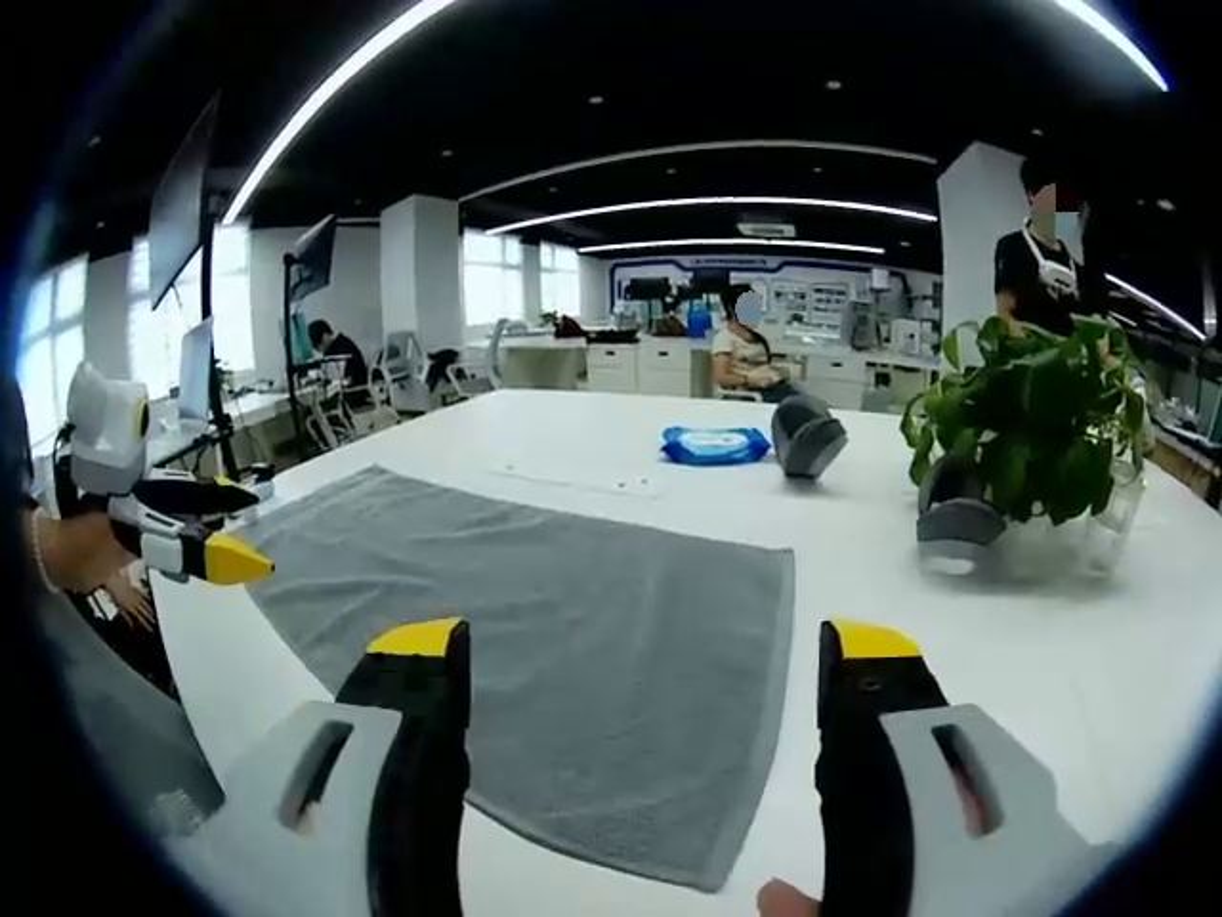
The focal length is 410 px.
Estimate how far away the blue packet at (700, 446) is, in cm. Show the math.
Real size ≈ 17.9 cm
Opposite edges: (663, 445), (770, 448)
Size in the image = √((770 - 663)² + (448 - 445)²) = 107 px
Distance from the camera = focal length × real size / size in the image = 410 × 17.9 / 107 = 68.6 cm
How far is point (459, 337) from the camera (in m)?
4.420
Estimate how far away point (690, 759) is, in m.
0.185
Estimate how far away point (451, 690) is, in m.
0.071
